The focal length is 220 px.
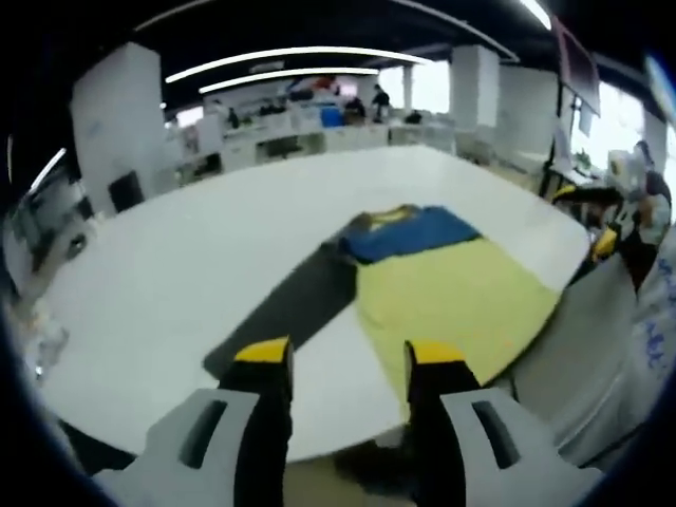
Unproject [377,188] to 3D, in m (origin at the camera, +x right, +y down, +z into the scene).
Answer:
(0.098, -0.188, 0.701)

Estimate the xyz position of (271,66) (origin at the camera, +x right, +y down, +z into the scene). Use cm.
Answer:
(-204.6, -492.6, 437.2)

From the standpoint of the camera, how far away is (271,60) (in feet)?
13.753

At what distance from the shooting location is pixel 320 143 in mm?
2505

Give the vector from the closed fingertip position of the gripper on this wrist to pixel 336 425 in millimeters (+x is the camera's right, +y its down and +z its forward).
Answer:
(-9, 143, 63)

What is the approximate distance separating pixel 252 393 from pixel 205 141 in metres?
2.568

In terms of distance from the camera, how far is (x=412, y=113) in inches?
108.60

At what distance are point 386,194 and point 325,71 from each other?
646.6 centimetres

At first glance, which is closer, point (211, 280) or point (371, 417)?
point (371, 417)

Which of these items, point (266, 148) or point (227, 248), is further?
point (266, 148)

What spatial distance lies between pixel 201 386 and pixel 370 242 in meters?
0.392

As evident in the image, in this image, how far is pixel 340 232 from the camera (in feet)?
1.598

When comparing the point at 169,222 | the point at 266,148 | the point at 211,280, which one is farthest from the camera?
the point at 266,148

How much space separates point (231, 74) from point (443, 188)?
21.685 ft

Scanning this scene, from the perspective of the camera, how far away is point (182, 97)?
3.868m

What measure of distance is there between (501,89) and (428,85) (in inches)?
76.11

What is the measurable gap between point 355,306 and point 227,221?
0.455 m

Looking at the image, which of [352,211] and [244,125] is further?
[244,125]

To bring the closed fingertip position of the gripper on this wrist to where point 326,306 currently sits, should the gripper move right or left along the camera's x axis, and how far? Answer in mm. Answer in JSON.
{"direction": "left", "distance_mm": 28}

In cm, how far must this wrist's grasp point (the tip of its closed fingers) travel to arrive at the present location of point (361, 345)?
17.0

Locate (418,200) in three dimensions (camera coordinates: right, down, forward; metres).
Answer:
(0.211, -0.138, 0.629)

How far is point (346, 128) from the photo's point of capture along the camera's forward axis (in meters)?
2.311

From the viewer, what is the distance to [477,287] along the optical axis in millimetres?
338

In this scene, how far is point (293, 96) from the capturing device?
5136mm

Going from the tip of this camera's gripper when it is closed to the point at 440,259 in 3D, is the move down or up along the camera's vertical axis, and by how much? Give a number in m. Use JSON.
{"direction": "up", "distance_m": 0.027}

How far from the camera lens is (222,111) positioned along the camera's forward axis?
338.2cm

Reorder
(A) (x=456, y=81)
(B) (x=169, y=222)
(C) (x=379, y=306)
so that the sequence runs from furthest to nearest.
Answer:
(A) (x=456, y=81) > (B) (x=169, y=222) > (C) (x=379, y=306)
